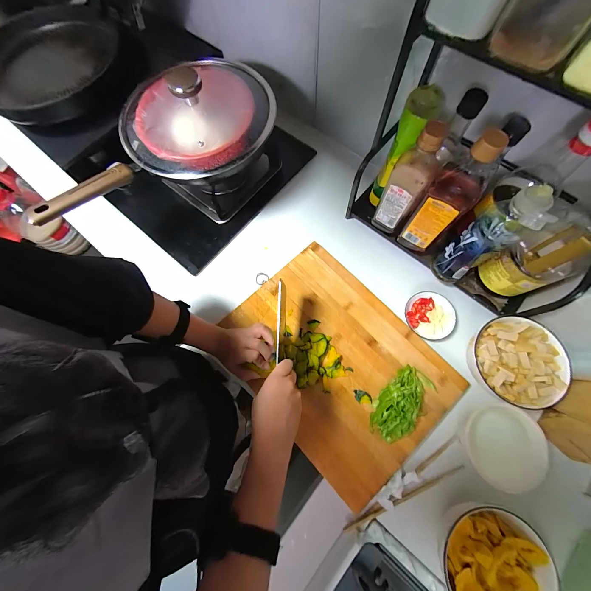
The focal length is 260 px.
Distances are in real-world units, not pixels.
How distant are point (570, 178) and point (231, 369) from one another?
628 millimetres

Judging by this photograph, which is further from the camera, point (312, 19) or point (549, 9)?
point (312, 19)

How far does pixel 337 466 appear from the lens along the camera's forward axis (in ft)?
1.452

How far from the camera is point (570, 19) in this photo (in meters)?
0.222

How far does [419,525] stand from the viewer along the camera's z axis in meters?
0.455

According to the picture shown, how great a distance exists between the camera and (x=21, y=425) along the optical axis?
170mm

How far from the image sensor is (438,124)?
343 millimetres

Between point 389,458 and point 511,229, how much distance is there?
435 millimetres

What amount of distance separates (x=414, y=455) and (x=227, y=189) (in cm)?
69.3

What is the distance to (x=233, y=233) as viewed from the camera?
1.955 feet

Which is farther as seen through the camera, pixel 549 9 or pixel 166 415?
pixel 166 415

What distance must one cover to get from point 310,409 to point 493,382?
1.027 feet

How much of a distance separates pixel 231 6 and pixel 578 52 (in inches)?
31.21

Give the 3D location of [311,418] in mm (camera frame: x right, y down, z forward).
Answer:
(30, 231, 482)

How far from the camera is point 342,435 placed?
18.11 inches

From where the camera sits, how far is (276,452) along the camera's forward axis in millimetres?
319

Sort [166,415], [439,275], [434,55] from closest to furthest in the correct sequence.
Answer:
[166,415], [434,55], [439,275]

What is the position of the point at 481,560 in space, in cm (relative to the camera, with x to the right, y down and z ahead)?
(25.6, 36.3, 35.2)

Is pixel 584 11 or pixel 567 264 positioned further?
pixel 567 264

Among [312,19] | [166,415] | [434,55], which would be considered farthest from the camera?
[312,19]

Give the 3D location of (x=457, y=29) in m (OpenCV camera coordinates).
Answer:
(0.172, -0.282, 0.270)

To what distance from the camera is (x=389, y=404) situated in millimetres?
455

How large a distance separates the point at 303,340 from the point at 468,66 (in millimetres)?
529
